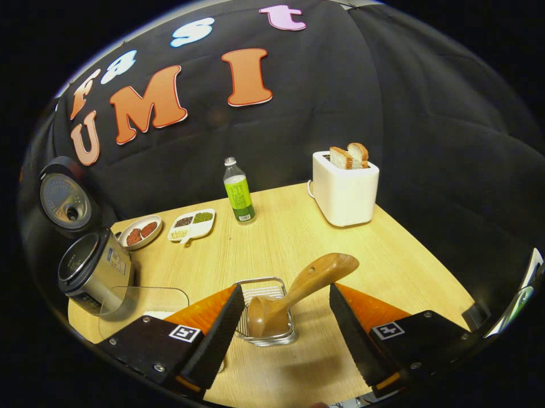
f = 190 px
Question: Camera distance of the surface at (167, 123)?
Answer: approx. 21.0 inches

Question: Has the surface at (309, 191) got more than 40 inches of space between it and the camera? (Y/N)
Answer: N

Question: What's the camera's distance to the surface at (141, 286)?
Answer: approx. 12.5 inches

